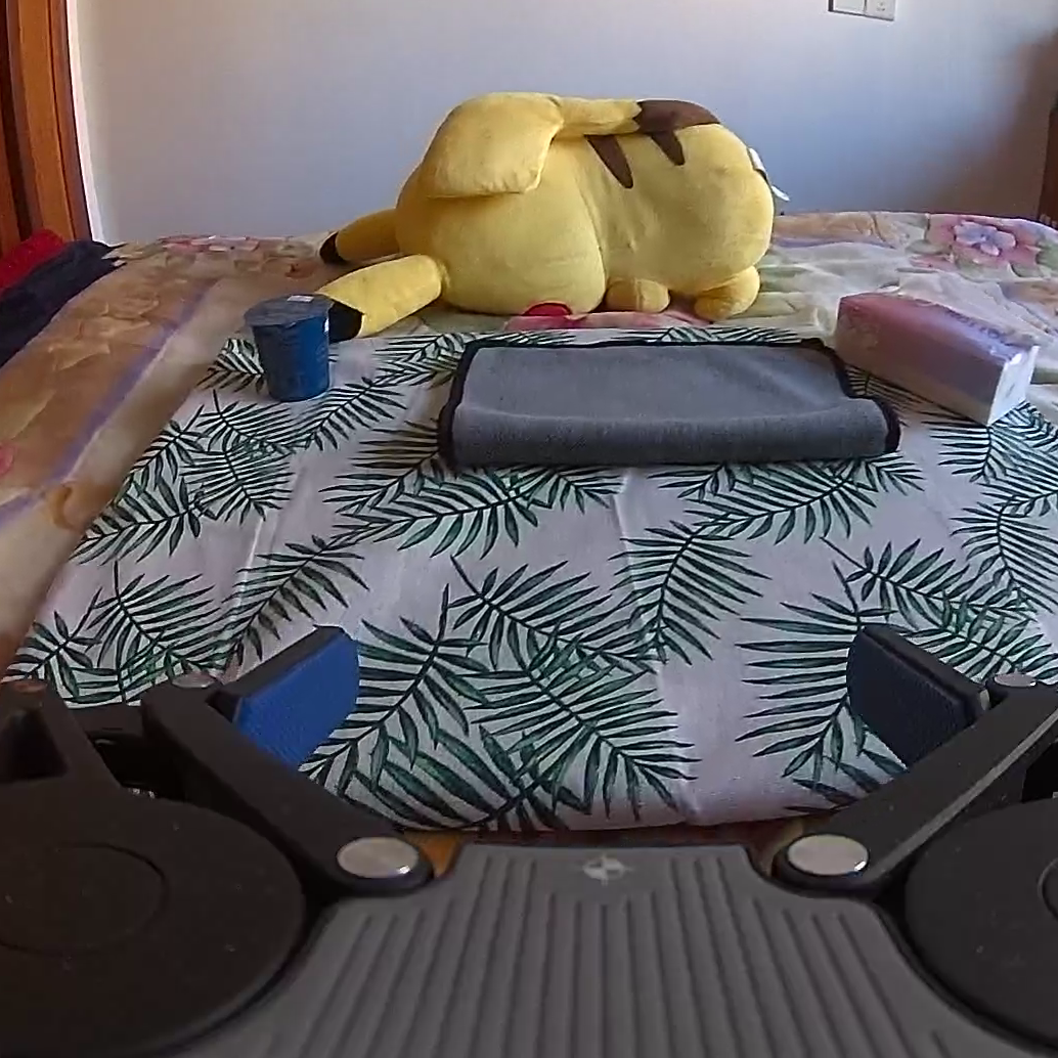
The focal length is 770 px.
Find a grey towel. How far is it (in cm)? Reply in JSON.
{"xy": [558, 392], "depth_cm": 52.6}
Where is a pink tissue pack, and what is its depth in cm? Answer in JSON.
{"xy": [933, 351], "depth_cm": 53.5}
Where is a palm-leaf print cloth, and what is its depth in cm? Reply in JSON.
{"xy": [586, 646], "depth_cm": 32.6}
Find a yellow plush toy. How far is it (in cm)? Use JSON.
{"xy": [535, 199], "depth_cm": 67.8}
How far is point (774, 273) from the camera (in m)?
0.853
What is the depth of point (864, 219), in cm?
101.8
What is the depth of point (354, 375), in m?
0.563
